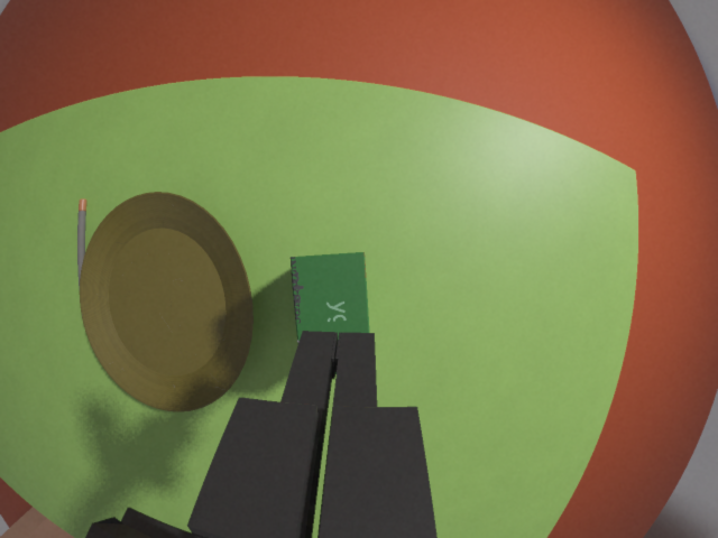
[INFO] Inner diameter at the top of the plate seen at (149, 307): 196 mm
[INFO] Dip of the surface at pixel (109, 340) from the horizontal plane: 31 deg
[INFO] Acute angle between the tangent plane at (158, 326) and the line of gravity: 90 deg
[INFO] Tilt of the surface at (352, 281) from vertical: 90 deg
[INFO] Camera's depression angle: 85 deg
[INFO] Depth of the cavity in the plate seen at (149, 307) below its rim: 18 mm
